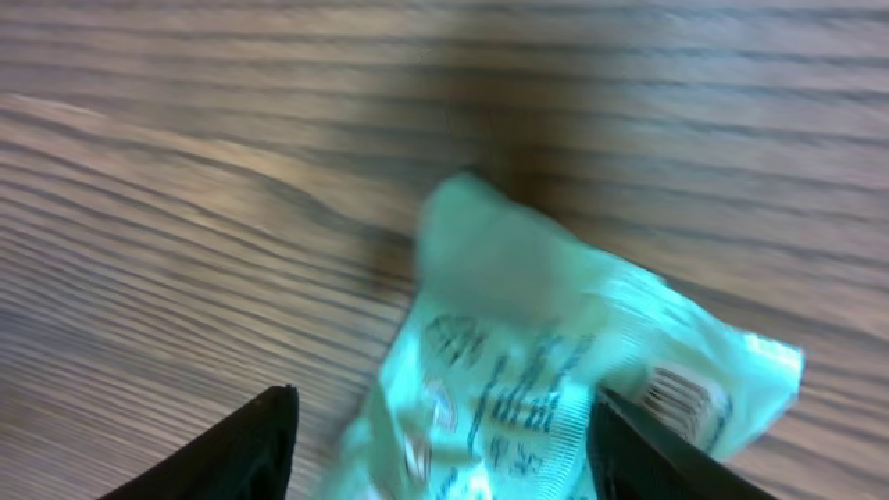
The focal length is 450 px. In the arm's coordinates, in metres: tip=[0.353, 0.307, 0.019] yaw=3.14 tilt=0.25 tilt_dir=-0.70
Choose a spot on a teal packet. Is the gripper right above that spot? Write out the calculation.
Teal packet: pixel (545, 321)
Going straight down, the gripper lands at: (452, 376)
Gap right in the picture ≈ 0.021 m
Gap up in the picture ≈ 0.016 m
Picture right, in the arm's axes = (cos(yaw), sin(yaw)) = (cos(3.14), sin(3.14)) = (-1.000, 0.002)
Picture up, in the arm's axes = (-sin(yaw), cos(yaw)) = (-0.002, -1.000)
Move = gap right · picture right + gap up · picture up = 0.021 · (-1.000, 0.002) + 0.016 · (-0.002, -1.000) = (-0.021, -0.016) m
Goal = tip + move = (0.353, 0.307) + (-0.021, -0.016) = (0.332, 0.291) m
Length of the move = √((-0.021)² + (-0.016)²) = 0.026 m
Lined up (within 0.02 m)? 0.026 ≥ 0.02, so no
